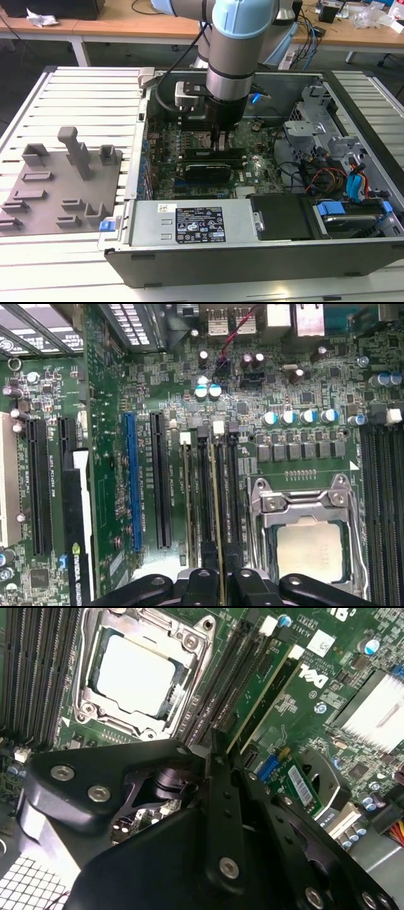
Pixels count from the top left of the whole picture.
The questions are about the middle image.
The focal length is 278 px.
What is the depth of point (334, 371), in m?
0.193
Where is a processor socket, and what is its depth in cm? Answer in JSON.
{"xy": [308, 545], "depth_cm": 18.4}
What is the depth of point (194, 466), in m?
0.189
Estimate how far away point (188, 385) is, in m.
0.191
